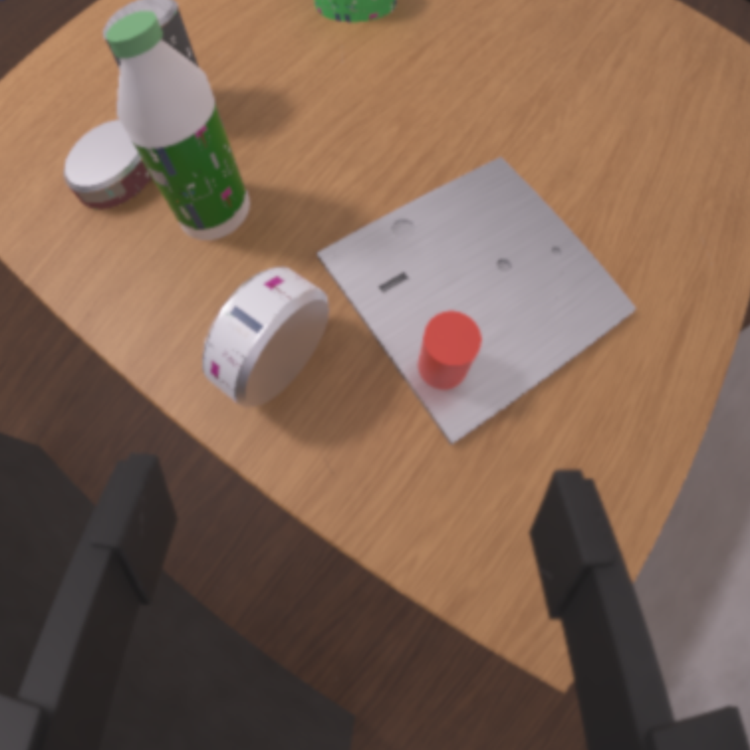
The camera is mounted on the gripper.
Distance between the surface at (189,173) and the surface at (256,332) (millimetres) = 131 mm
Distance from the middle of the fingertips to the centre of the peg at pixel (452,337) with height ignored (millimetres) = 113 mm
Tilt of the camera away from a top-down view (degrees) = 18 deg
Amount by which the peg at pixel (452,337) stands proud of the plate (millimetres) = 49 mm
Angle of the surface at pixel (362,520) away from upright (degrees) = 90 deg
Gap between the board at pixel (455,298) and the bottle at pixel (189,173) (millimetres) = 72 mm
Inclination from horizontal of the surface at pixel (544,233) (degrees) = 0 deg
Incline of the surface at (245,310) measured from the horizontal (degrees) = 4 deg
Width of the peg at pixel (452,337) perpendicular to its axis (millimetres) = 34 mm
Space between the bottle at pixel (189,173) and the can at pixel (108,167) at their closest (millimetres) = 43 mm
